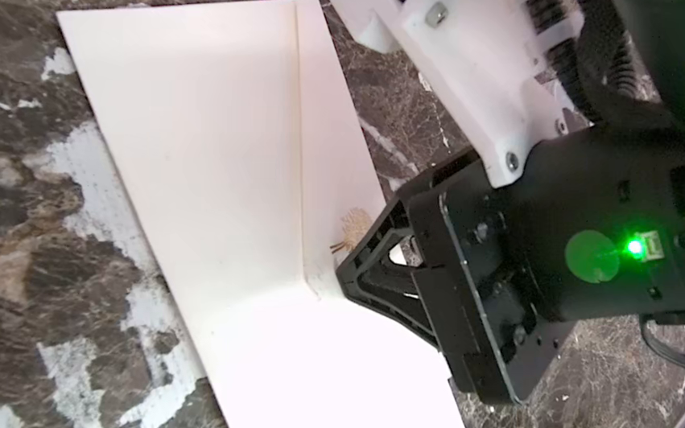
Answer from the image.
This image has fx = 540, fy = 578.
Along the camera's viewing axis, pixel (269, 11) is 246 millimeters out.
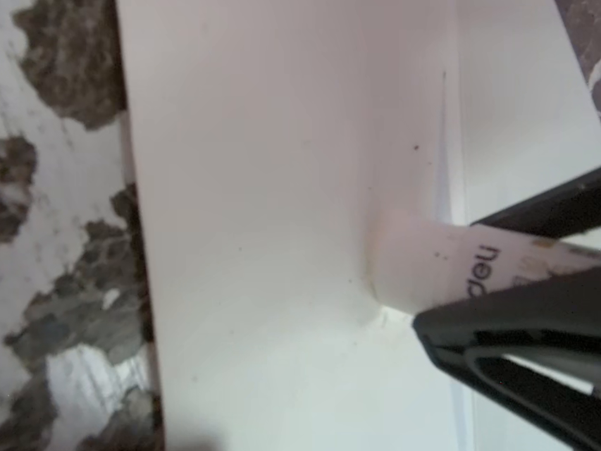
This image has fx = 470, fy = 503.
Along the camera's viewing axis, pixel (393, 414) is 137 millimeters out.
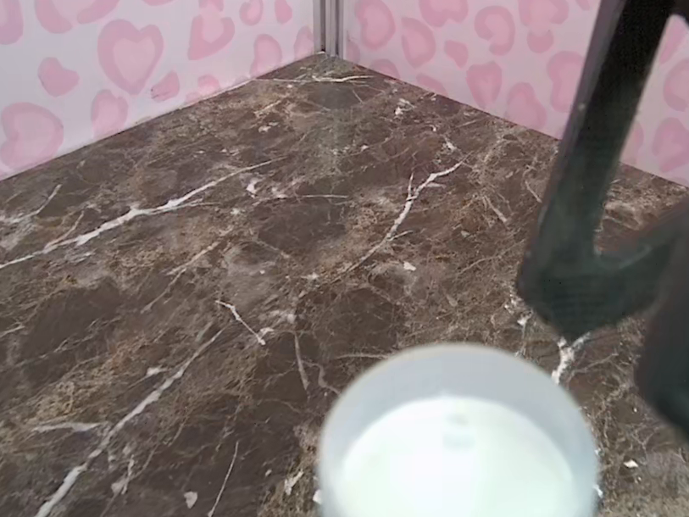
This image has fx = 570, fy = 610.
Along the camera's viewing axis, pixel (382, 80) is 729 millimeters out.
